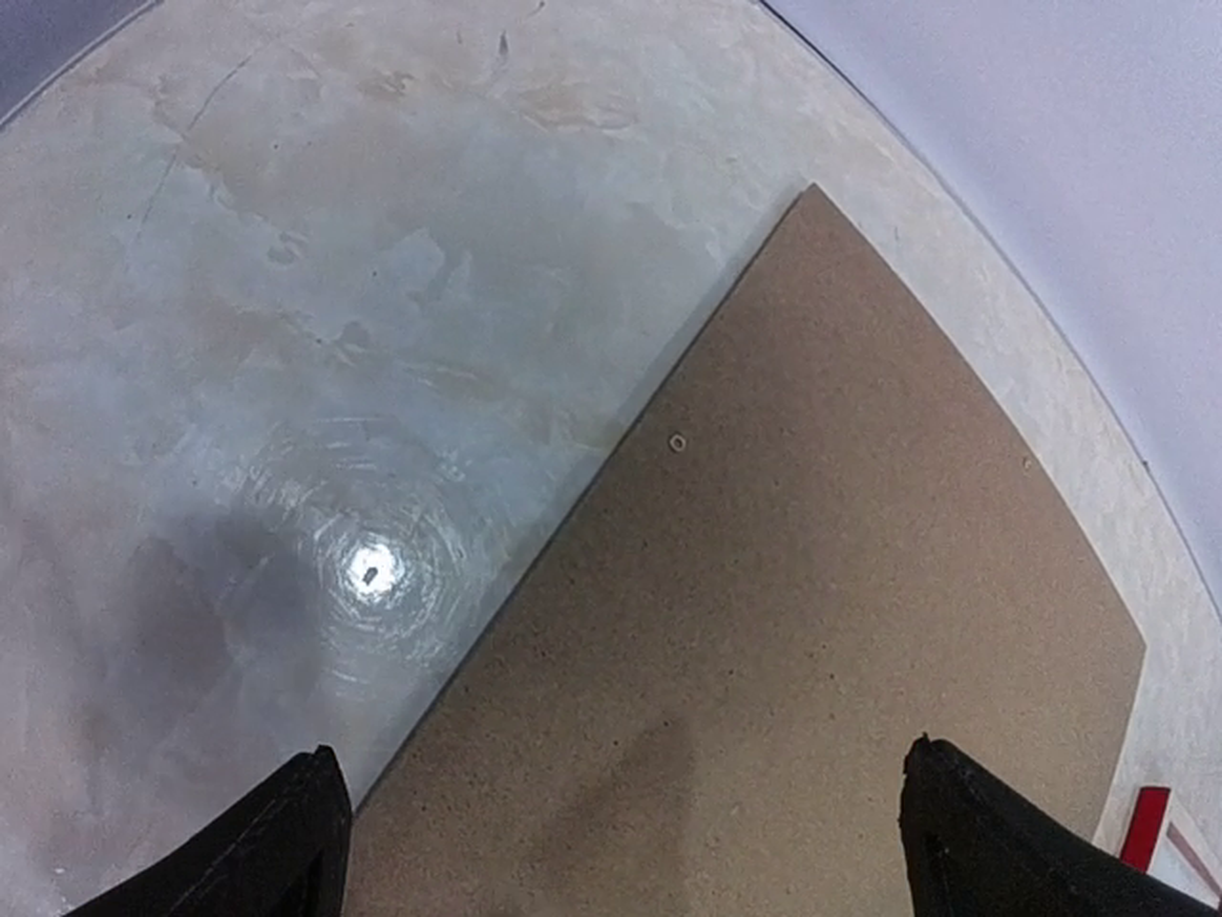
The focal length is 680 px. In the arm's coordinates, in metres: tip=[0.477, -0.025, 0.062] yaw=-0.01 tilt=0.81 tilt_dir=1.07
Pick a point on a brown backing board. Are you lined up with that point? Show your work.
Brown backing board: pixel (854, 572)
Where the gripper would land, going straight down: (516, 741)
Error right in the picture ≈ 0.103 m
Error up in the picture ≈ 0.039 m
Picture right, in the arm's axes = (cos(yaw), sin(yaw)) = (cos(-0.01), sin(-0.01)) = (1.000, -0.010)
Picture up, in the arm's axes = (-sin(yaw), cos(yaw)) = (0.010, 1.000)
Move = error right * picture right + error up * picture up = 0.103 * (1.000, -0.010) + 0.039 * (0.010, 1.000) = (0.103, 0.038) m
Target = tip + move = (0.477, -0.025) + (0.103, 0.038) = (0.580, 0.013) m
Distance to move = sqrt(0.103^2 + 0.038^2) = 0.110 m
Lined up (within 0.02 m)? 0.110 >= 0.02, so no
